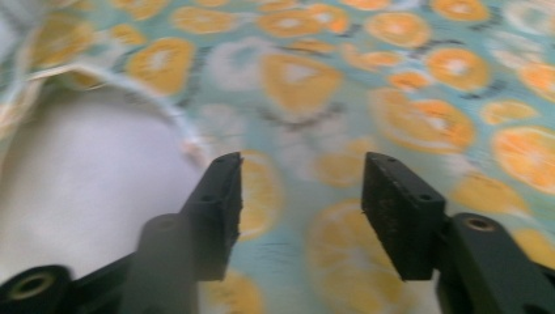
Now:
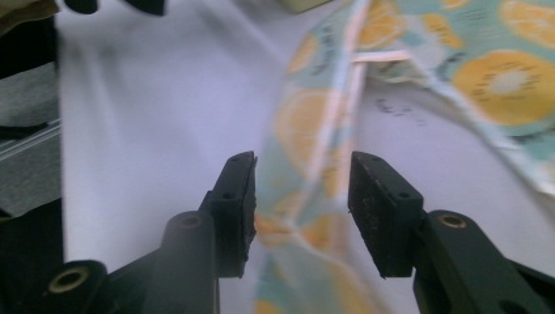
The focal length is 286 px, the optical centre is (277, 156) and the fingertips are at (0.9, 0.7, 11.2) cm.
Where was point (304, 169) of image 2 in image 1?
[30, 150]
